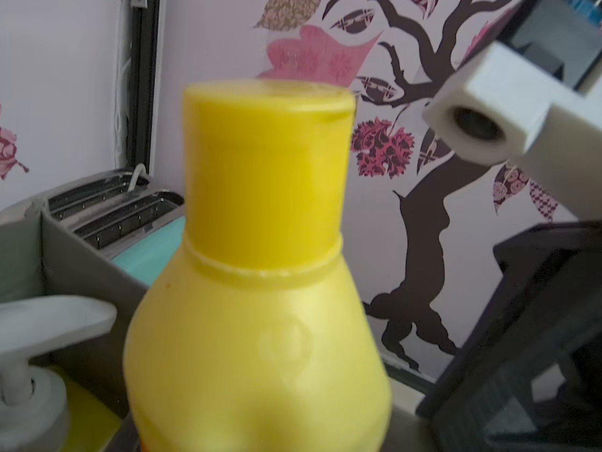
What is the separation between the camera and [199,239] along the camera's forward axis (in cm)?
6.0

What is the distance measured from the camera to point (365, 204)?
0.57 m

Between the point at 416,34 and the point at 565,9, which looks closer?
the point at 565,9

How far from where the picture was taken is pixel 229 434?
58 mm

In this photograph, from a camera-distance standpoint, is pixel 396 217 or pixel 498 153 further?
pixel 396 217

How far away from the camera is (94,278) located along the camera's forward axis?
0.16m

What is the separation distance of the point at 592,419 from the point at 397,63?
43.4cm

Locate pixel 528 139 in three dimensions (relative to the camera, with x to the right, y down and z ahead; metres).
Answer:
(0.071, -0.026, 0.127)

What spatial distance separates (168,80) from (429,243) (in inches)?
19.23

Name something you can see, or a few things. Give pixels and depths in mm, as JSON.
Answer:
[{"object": "yellow pump bottle", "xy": [14, 431], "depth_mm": 144}]

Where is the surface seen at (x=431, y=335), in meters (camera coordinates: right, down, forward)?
(0.199, 0.160, 0.623)

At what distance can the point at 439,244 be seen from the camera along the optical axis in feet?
1.85

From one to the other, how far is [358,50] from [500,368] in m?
0.45

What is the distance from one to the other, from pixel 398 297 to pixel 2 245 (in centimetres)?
55.8

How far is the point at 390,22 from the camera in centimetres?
47.5

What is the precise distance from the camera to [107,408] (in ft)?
0.60

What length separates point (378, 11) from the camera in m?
0.47

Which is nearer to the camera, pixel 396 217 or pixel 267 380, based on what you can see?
pixel 267 380
